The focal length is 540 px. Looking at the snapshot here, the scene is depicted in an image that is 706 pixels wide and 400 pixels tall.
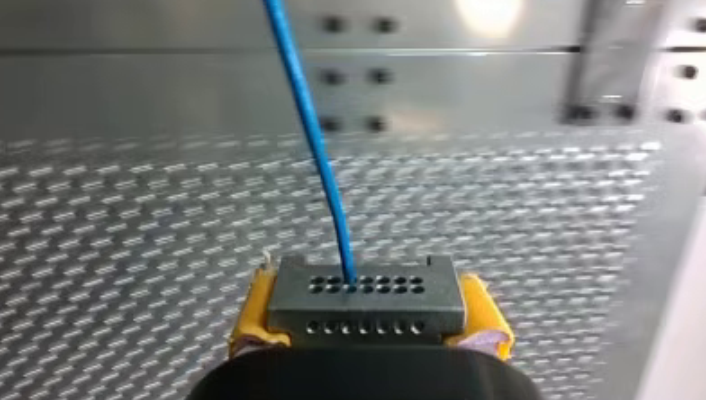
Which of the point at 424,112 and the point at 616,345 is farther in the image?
the point at 616,345

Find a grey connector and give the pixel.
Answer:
(366, 285)

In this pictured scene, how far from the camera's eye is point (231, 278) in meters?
0.39

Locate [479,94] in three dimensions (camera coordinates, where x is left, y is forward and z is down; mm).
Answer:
(-83, 355, -69)

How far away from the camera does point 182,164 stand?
1.149ft

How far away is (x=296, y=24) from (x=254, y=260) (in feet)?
0.53

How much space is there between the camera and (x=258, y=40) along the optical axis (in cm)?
32.6

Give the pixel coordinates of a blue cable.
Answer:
(312,123)

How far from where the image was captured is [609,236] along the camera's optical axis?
412mm

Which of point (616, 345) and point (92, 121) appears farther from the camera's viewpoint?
point (616, 345)

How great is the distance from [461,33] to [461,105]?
0.04 meters

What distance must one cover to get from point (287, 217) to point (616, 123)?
234 mm

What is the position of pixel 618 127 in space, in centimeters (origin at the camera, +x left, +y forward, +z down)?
(-18.4, 37.6, -5.0)

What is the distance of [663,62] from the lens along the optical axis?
36.2cm

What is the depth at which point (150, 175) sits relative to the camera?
350 mm

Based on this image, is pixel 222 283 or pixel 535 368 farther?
pixel 535 368

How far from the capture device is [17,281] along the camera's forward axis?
367mm

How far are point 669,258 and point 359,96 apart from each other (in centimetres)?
28.2

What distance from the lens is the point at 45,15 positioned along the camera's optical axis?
12.11 inches
